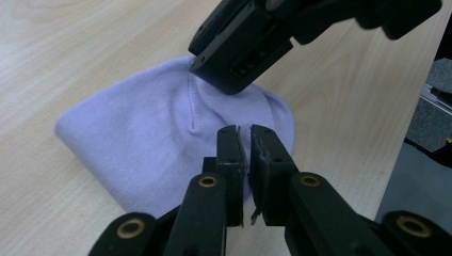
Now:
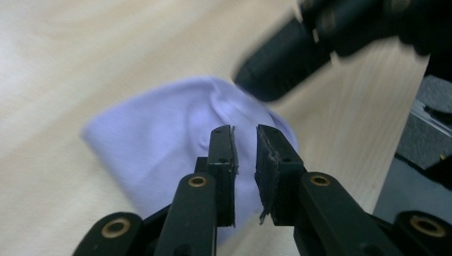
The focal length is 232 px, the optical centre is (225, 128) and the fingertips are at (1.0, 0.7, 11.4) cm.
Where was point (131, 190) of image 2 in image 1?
[115, 187]
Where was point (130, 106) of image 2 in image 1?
[107, 95]
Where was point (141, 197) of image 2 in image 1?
[126, 194]
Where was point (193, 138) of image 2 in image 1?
[180, 125]
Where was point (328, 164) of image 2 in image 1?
[334, 151]
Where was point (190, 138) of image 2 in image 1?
[176, 125]
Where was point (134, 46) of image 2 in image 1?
[122, 27]
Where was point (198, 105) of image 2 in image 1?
[183, 89]
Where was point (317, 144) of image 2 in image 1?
[321, 129]
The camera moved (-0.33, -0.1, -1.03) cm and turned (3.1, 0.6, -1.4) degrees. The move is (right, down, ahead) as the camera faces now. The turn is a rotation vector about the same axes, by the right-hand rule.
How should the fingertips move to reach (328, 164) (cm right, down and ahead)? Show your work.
Same point in image 1: (334, 151)
Lens distortion: small
Corrected for the turn = (334, 151) rotated by (-3.1, -0.6, 1.4) degrees = (331, 166)
Parallax in x = 331 - 328 = 3 px, too small to triangulate
Depth ≈ 15.7 cm
Right of the camera = (x - centre x) × depth / focal length = (328 - 225) × 15.7 / 232 = 7.0 cm
Down from the camera = (y - centre y) × depth / focal length = (164 - 128) × 15.7 / 232 = 2.4 cm
From the fingertips = (right, down, depth) - fingertips = (7.0, 2.4, 15.7) - (1.0, 0.7, 11.4) = (6.0, 1.7, 4.3) cm
Would the fingertips close on that exact spot? no
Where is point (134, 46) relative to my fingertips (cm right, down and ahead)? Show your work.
Same point in image 1: (122, 27)
Lens distortion: small
Corrected for the turn = (122, 27) rotated by (-3.1, -0.6, 1.4) degrees = (124, 39)
Parallax in x = 124 - 134 = -10 px
Pixels from centre = 124 - 225 = -101 px
Depth = (focal length × move right - pixels from centre × move ahead) / parallax = (232 × (-0.33) - (-101) × (-1.03)) / (-10) = (-76.56 - 104.03) / (-10) = -180.59 / (-10) = 18.1 cm
Right of the camera = (x - centre x) × depth / focal length = (134 - 225) × 18.1 / 232 = -7.1 cm
Down from the camera = (y - centre y) × depth / focal length = (46 - 128) × 18.1 / 232 = -6.4 cm
From the fingertips = (right, down, depth) - fingertips = (-7.1, -6.4, 18.1) - (1.0, 0.7, 11.4) = (-8.1, -7.1, 6.7) cm
Would the fingertips close on that exact spot? no
